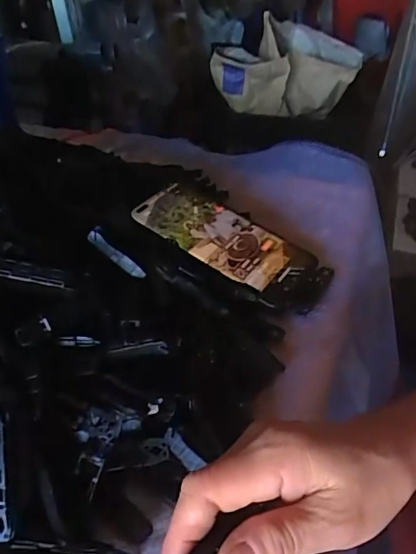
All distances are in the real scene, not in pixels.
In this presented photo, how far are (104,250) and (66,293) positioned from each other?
6.0 centimetres

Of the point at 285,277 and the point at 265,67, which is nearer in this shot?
the point at 285,277

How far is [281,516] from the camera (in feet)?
0.627

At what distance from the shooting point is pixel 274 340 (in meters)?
0.360

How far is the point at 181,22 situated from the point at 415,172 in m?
0.918

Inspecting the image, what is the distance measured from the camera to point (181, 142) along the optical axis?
2.092 feet

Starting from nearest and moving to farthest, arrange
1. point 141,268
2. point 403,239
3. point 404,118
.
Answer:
point 141,268 → point 403,239 → point 404,118

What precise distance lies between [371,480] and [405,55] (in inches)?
41.65

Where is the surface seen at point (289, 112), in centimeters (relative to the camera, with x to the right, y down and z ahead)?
(20.4, -41.1, 121.1)

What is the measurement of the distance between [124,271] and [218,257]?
9.1 cm

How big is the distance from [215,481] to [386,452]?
8.0 centimetres

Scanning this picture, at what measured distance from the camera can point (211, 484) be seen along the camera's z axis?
191 mm

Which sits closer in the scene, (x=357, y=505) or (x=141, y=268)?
(x=357, y=505)

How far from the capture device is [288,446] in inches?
7.79

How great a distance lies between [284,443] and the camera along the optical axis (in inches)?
7.84

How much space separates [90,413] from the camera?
27.7 centimetres

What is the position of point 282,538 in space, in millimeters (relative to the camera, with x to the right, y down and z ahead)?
(29, 104, 184)

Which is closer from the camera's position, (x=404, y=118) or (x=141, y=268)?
(x=141, y=268)

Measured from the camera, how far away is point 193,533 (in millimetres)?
186

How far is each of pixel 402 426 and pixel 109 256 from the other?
22.5 centimetres

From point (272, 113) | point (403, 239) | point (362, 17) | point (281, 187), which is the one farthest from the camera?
point (362, 17)

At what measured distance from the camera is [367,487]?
7.84 inches

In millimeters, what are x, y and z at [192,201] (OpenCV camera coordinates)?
(-14, -71, 455)
